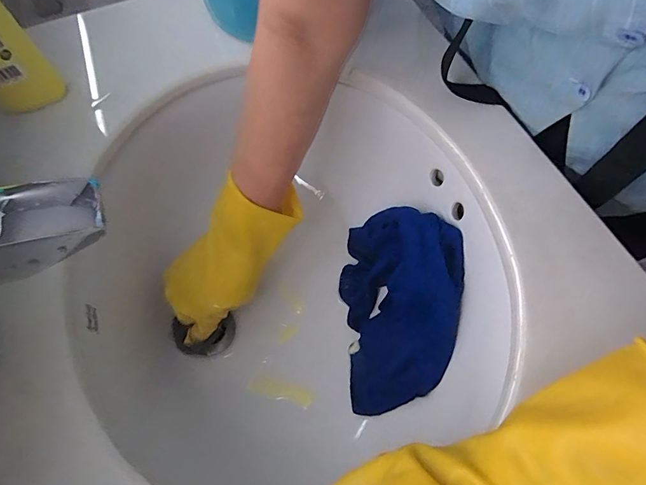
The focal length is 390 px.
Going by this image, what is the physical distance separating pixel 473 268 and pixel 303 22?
0.879ft

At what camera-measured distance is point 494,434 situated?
0.23m

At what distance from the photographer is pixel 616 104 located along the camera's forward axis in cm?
29.9

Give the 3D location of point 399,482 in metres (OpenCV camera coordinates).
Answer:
(0.044, 0.138, 0.222)

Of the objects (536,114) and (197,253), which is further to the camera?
(197,253)

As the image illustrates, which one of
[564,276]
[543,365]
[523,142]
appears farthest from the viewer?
[523,142]

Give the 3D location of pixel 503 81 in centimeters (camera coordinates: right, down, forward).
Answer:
(17.4, -15.4, 37.3)

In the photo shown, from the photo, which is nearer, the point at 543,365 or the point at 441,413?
the point at 543,365

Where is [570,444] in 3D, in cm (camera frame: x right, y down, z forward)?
(12.2, 10.0, 19.1)

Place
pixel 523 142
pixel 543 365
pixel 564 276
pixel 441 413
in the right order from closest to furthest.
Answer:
pixel 543 365 < pixel 564 276 < pixel 441 413 < pixel 523 142

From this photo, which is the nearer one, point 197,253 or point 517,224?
point 517,224

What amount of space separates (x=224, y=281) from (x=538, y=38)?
35.9 cm

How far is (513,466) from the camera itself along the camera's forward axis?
205 mm

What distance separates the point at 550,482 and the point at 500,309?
0.17 metres

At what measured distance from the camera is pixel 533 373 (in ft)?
0.93

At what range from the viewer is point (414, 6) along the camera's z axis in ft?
1.55

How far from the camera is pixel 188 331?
1.527 feet

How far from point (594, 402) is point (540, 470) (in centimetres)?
4.4

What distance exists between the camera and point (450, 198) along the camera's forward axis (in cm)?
40.7

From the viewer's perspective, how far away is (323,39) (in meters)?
0.33

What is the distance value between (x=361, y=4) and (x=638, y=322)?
0.33 m

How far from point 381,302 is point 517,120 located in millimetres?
239

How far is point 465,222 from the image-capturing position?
1.282 ft
